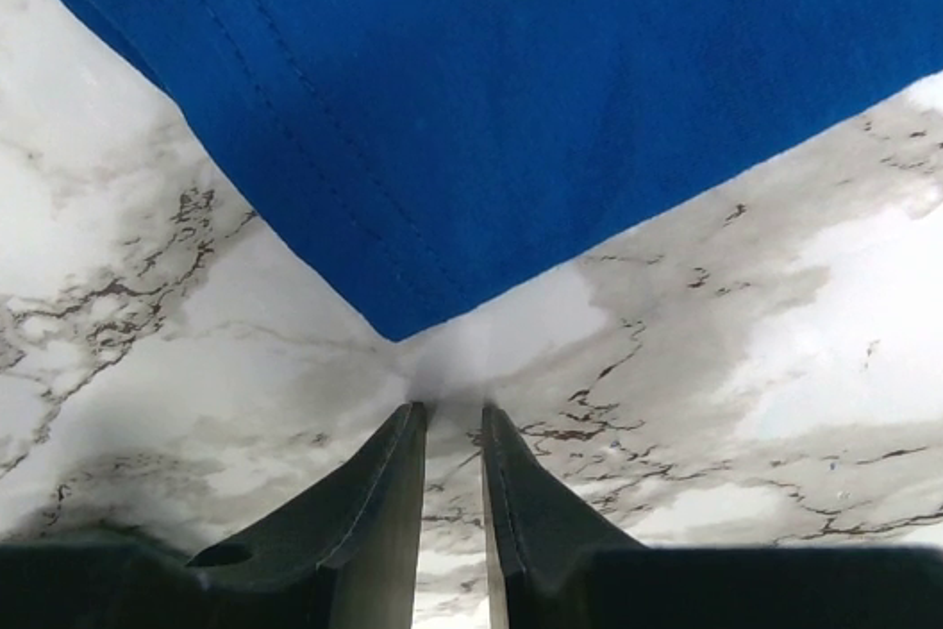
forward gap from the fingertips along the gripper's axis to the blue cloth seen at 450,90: 1.5 centimetres
